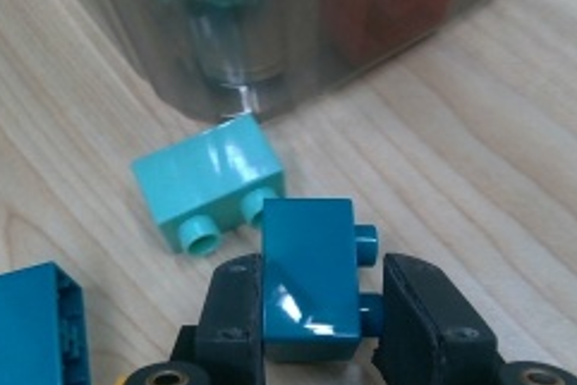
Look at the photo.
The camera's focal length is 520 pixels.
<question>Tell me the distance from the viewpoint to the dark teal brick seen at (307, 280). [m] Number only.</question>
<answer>0.090</answer>
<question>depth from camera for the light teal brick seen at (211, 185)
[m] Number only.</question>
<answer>0.119</answer>
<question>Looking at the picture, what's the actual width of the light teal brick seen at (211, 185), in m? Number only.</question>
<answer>0.032</answer>
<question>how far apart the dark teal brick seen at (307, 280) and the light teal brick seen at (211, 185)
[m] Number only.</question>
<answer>0.041</answer>
